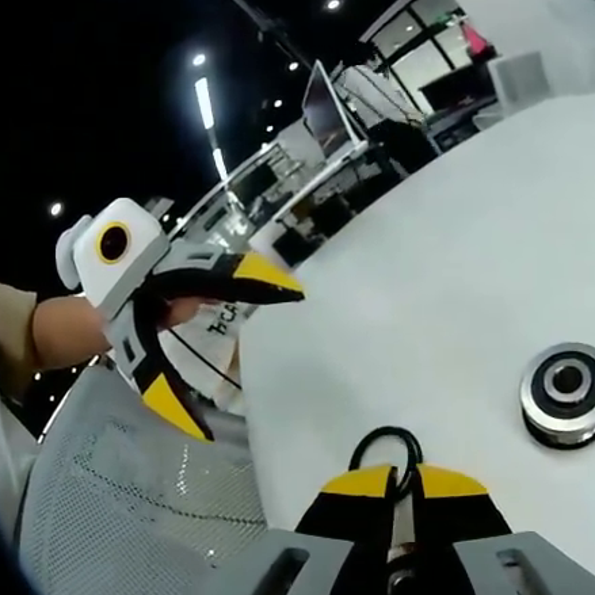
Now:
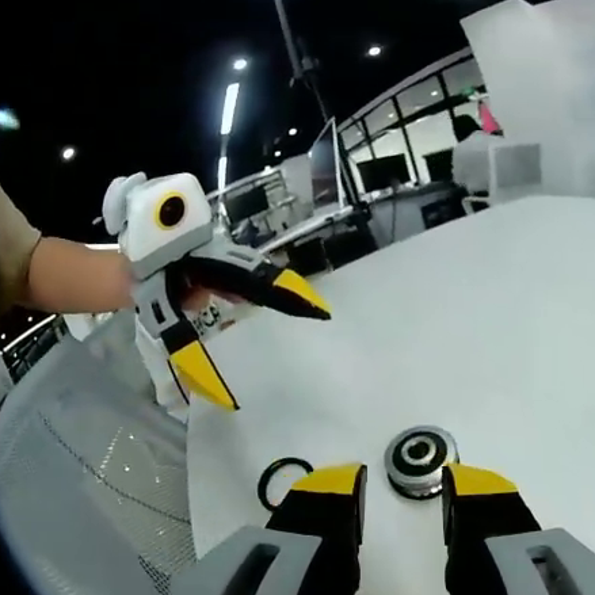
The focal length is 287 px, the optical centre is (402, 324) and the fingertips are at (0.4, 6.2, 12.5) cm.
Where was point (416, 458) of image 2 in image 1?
[566, 393]
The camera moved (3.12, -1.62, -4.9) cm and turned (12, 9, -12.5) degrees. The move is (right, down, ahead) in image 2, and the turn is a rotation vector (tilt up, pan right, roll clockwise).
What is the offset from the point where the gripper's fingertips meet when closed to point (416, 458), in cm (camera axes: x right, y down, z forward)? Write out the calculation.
Same point in image 1: (566, 393)
Lens distortion: too large to triangulate
Depth by eye: about 14.5 cm
Right of the camera: about 0.8 cm
Down from the camera: about 7.4 cm
From the fingertips = (right, down, depth) - fingertips = (0.8, 7.4, 14.5) - (0.4, 6.2, 12.5) = (0.4, 1.2, 2.0) cm
Is that point where the fingertips would close? no
